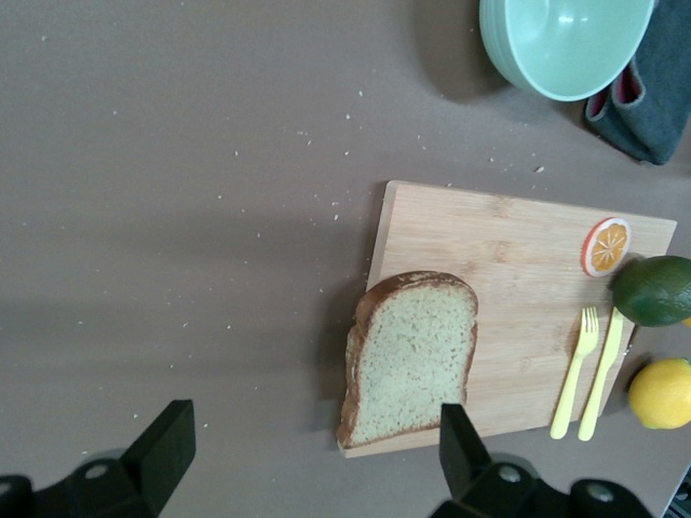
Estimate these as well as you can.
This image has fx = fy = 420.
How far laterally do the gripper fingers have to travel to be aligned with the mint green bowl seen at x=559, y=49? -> right by 0.162 metres
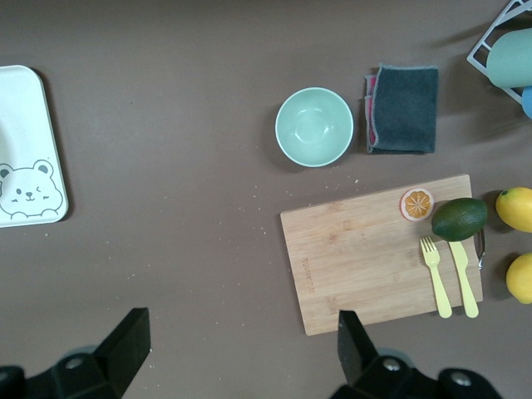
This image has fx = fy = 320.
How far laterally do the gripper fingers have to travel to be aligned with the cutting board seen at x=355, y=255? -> right by 0.168 metres
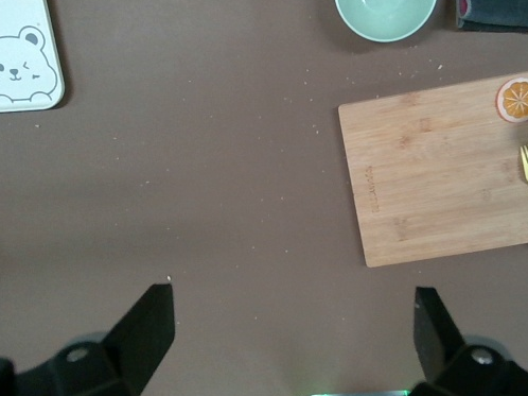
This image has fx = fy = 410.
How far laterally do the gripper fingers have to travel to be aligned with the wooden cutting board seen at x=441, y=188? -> right by 0.173 metres
